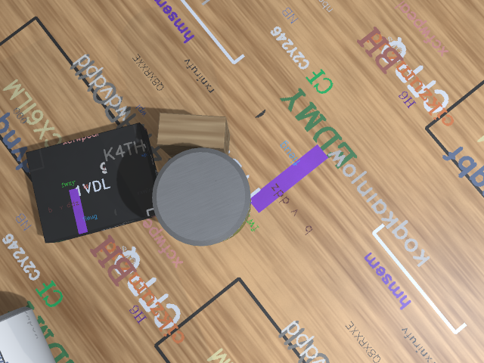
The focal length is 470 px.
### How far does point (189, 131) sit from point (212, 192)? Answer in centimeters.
6.7

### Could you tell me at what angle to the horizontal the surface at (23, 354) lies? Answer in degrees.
55

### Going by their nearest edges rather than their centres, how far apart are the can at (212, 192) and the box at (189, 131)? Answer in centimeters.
0.5

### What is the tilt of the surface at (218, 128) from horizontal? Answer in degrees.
0

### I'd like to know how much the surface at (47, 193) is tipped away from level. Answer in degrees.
0

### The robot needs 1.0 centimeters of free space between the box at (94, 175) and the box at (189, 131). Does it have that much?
yes

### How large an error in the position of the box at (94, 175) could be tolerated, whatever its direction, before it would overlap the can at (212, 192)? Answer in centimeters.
0.8

